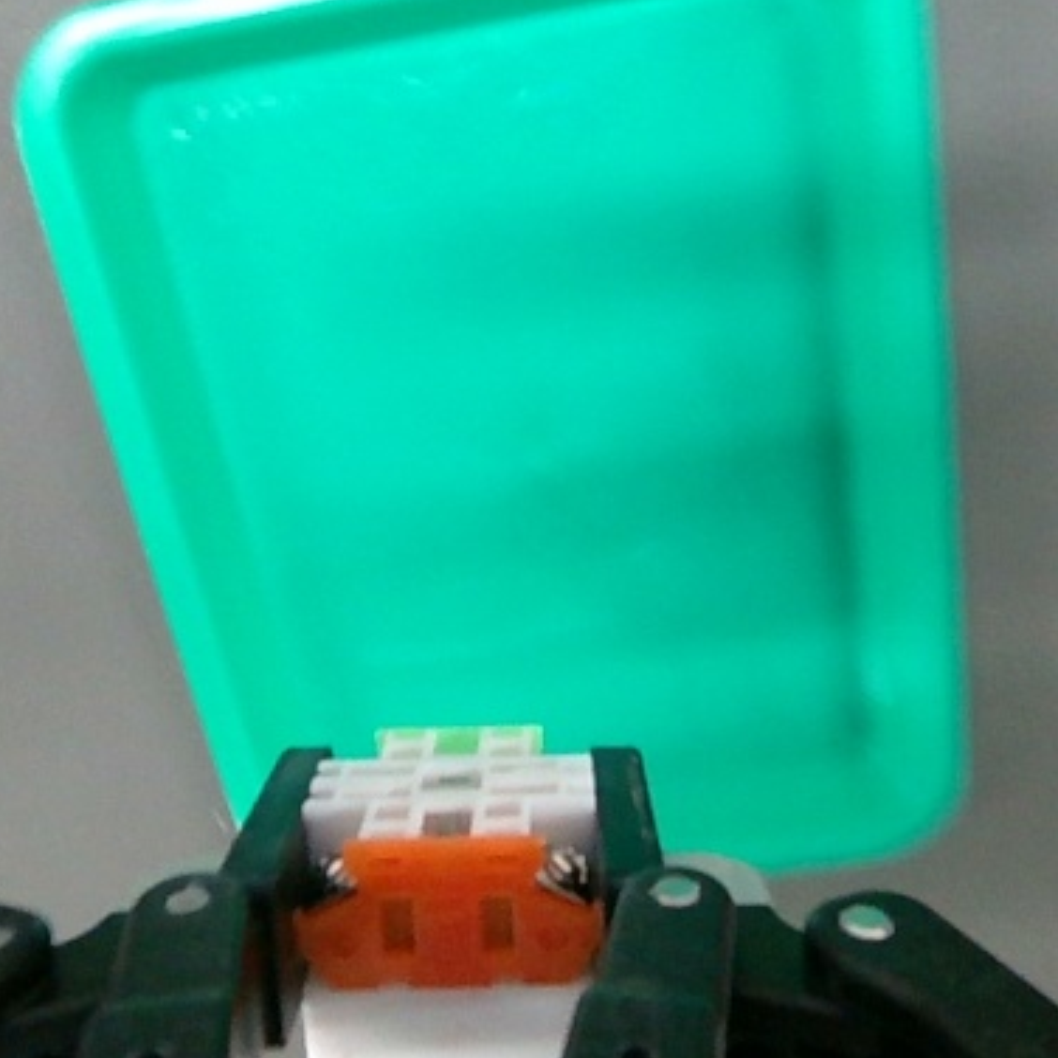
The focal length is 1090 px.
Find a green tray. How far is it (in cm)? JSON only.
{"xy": [502, 257], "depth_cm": 36.2}
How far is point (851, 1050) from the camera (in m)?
0.103
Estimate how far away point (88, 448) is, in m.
0.390
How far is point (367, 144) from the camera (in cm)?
35.1
